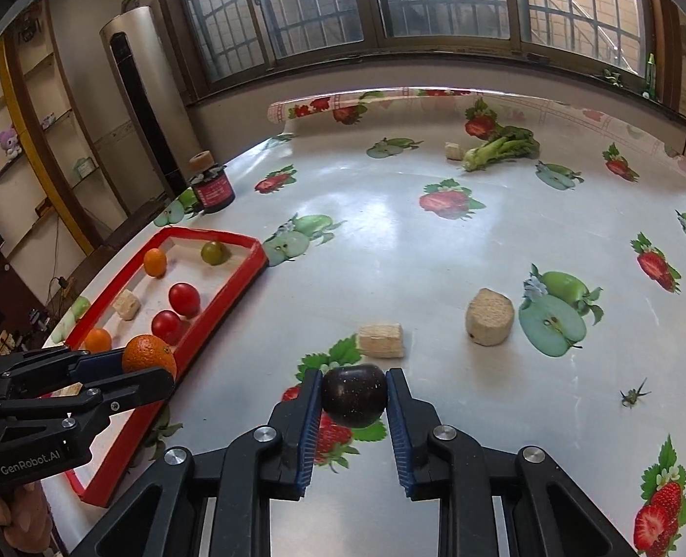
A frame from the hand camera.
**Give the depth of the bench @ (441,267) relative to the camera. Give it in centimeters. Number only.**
25.0

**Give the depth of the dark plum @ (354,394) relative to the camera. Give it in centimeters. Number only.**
10.6

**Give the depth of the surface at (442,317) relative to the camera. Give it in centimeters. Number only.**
21.4

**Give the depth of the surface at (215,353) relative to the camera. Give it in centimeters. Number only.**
23.3

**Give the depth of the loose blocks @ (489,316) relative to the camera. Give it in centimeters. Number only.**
17.5

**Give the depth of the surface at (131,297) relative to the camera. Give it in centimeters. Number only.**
28.6

